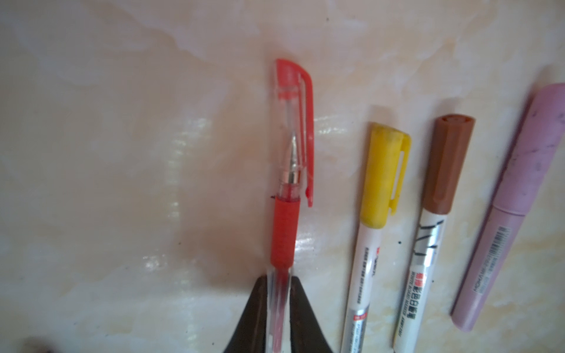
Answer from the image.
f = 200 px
Robot, is the yellow pen seen at (368, 244) under 9.2 centimetres from your finger tips? Answer: yep
distance camera the capped red pen seen at (285, 232)
[cm] Roughly is fine. Answer: Along the camera's viewing axis, the capped red pen seen at (285, 232) is 9 centimetres out.
Determine the lateral and vertical displacement of the end effector required to align it with the capped red pen seen at (285, 232) in the gripper's frame. [cm] Roughly is fine. Answer: The alignment correction needed for the capped red pen seen at (285, 232) in the tool frame is 0 centimetres right and 3 centimetres up.
